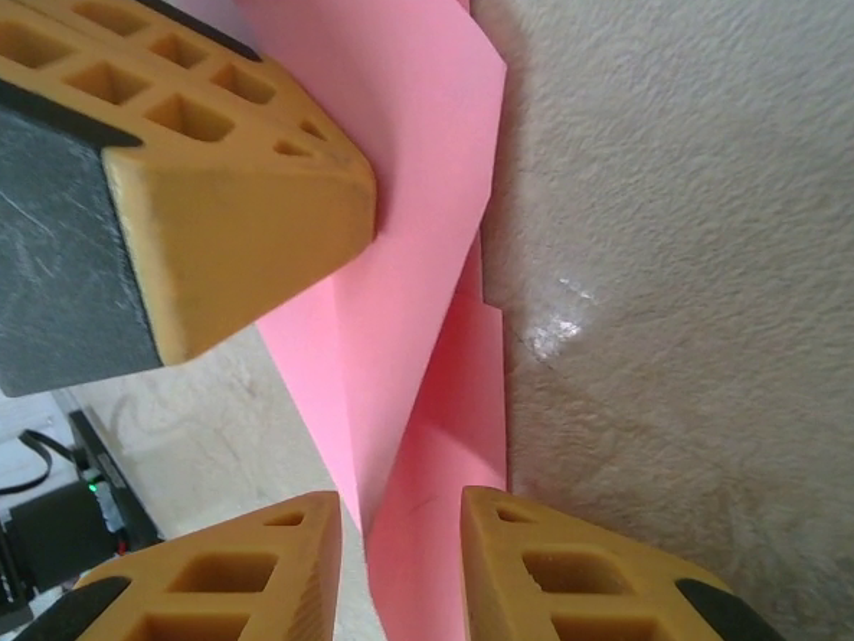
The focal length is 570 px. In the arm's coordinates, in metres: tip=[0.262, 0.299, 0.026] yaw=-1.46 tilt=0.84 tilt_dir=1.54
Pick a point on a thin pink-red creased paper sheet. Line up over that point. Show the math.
Thin pink-red creased paper sheet: at (388, 352)
Spot straight below the gripper: (451, 483)
Gap right in the image: about -0.013 m
Gap up in the image: about 0.022 m
Image right, in the arm's axes = (cos(yaw), sin(yaw)) = (cos(-1.46), sin(-1.46)) = (0.111, -0.994)
Image up, in the arm's axes = (-sin(yaw), cos(yaw)) = (0.994, 0.111)
Move = gap right * image right + gap up * image up = -0.013 * (0.111, -0.994) + 0.022 * (0.994, 0.111) = (0.020, 0.015) m
Goal = tip + move = (0.262, 0.299) + (0.020, 0.015) = (0.282, 0.314) m
Length of the move = sqrt(0.020^2 + 0.015^2) = 0.025 m
Lined up already (within 0.02 m)? 0.025 >= 0.02, so no
